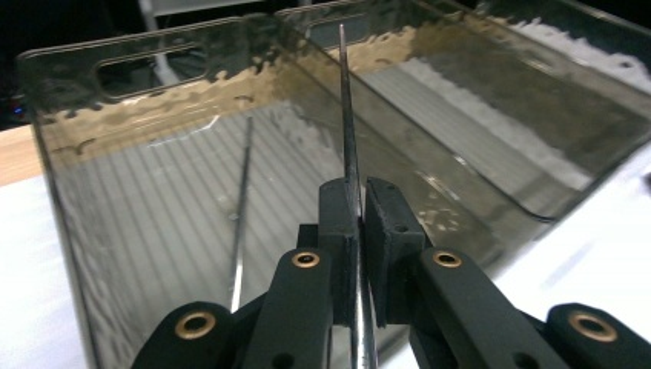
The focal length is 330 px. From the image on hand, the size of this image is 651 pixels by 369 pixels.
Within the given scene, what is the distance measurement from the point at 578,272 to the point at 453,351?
0.24m

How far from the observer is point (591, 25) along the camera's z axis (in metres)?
0.38

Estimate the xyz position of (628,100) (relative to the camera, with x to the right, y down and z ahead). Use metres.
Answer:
(0.233, -0.064, 0.254)

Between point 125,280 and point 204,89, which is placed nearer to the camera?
point 125,280

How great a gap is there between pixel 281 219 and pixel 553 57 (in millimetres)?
271

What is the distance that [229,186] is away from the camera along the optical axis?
250 mm

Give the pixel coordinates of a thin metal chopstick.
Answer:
(349, 146)

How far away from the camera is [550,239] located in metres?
0.25

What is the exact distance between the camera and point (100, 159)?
255 millimetres

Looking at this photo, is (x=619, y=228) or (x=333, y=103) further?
(x=619, y=228)

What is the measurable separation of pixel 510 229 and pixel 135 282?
212 millimetres

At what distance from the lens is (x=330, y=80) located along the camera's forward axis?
0.24 m

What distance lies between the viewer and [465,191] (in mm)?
184

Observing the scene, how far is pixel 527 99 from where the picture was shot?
31.0cm

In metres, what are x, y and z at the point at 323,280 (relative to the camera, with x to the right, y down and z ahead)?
(0.000, 0.019, 0.066)

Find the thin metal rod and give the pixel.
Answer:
(349, 125)

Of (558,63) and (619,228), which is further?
(558,63)

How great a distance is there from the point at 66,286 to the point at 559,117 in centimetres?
39.0

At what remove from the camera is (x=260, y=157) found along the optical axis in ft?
0.89
